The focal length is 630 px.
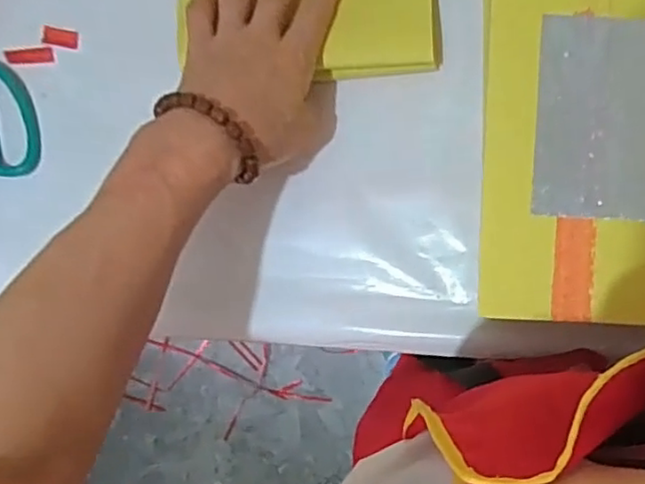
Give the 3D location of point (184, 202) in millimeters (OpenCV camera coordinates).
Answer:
(-64, -17, 353)

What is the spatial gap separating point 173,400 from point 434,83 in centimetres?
119.7

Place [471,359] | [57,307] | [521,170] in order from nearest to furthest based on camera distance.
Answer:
[57,307]
[521,170]
[471,359]

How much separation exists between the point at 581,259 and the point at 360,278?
0.518 ft

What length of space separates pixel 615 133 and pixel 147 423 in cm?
133.5

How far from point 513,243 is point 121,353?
0.681 feet

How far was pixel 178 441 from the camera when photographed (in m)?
1.443

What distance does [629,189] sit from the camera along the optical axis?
33.4 cm

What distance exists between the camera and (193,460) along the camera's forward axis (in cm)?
144.0

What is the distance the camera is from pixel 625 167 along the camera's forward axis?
0.335 metres

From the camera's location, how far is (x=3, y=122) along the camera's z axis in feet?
1.661

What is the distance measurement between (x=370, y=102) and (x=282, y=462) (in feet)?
3.576

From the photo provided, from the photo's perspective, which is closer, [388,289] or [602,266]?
[602,266]

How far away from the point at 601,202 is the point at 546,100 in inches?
2.45

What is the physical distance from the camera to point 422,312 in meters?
0.428

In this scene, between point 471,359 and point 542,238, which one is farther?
point 471,359

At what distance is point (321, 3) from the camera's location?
422 millimetres

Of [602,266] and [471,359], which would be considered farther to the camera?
[471,359]

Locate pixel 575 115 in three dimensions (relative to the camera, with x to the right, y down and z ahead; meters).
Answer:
(0.139, -0.070, 0.343)

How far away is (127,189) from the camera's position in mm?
353

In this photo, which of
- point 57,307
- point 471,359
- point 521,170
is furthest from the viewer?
point 471,359

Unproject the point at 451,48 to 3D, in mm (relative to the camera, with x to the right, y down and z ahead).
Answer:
(86, -123, 429)

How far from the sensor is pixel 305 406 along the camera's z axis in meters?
1.358
